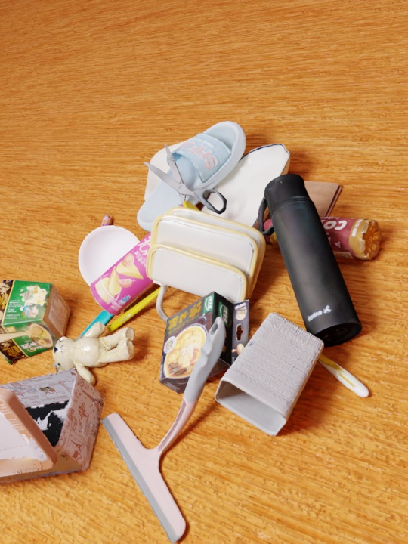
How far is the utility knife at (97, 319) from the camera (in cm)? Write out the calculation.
Opposite edges: (54, 364), (107, 311)
Physical size across the view ≈ 12.4 cm
Size in pixels = √((107 - 54)² + (364 - 311)²) = 75 px
Focal length ≈ 690 px
Distance from the camera = focal length × physical size / size in pixels = 690 × 12.4 / 75 = 114.1 cm
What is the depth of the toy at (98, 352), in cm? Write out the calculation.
Opposite edges: (54, 367), (134, 334)
Physical size across the view ≈ 13.4 cm
Size in pixels = √((134 - 54)² + (367 - 334)²) = 87 px
Distance from the camera = focal length × physical size / size in pixels = 690 × 13.4 / 87 = 106.3 cm
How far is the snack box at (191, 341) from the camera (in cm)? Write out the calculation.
Opposite edges: (160, 381), (249, 302)
Physical size across the view ≈ 16.7 cm
Size in pixels = √((249 - 160)² + (381 - 302)²) = 119 px
Distance from the camera = focal length × physical size / size in pixels = 690 × 16.7 / 119 = 96.8 cm
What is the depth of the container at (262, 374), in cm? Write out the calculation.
Opposite edges: (298, 326), (243, 418)
Physical size across the view ≈ 13.2 cm
Size in pixels = √((298 - 243)² + (418 - 326)²) = 107 px
Distance from the camera = focal length × physical size / size in pixels = 690 × 13.2 / 107 = 85.1 cm
